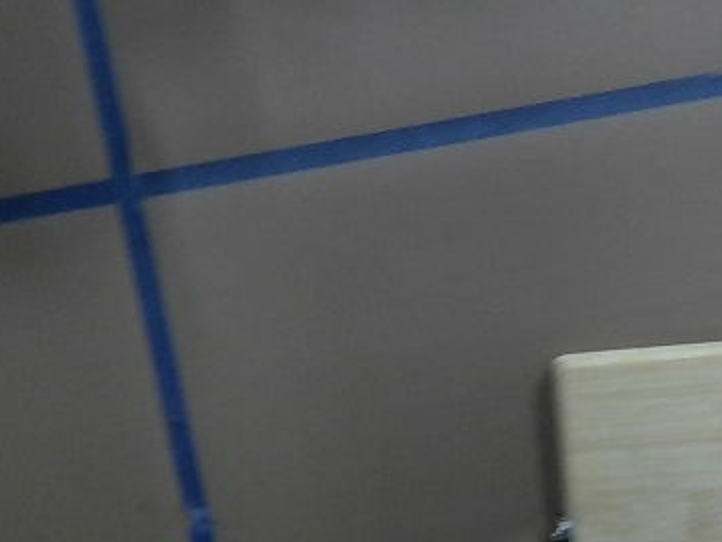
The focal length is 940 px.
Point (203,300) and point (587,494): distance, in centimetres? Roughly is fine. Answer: 17 centimeters.
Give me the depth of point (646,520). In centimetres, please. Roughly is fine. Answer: 36 centimeters.
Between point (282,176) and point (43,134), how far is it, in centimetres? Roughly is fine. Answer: 9 centimeters.
